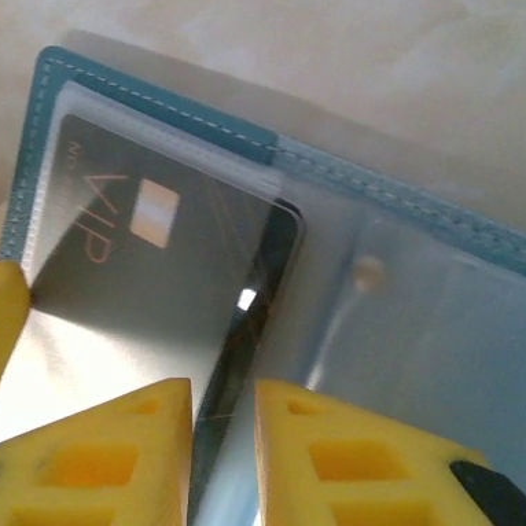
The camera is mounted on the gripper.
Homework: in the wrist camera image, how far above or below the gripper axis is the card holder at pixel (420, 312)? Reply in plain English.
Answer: In the tool frame, the up-or-down offset from the tool line to the card holder is 19 mm up.
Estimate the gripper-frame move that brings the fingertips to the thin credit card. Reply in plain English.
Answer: Relative to the jaws and in their own frame, the thin credit card is 11 mm left, 21 mm up and 14 mm forward.
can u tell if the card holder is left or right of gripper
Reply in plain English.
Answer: Aligning the TCP with the card holder requires a shift to the right.
